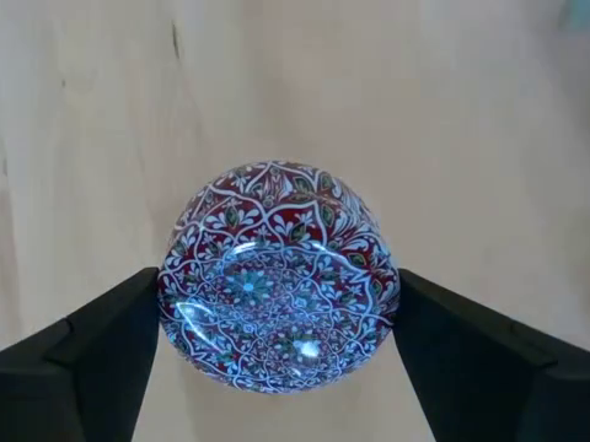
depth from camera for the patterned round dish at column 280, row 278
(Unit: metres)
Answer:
0.095 m
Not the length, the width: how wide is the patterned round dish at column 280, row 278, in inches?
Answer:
2.3 in
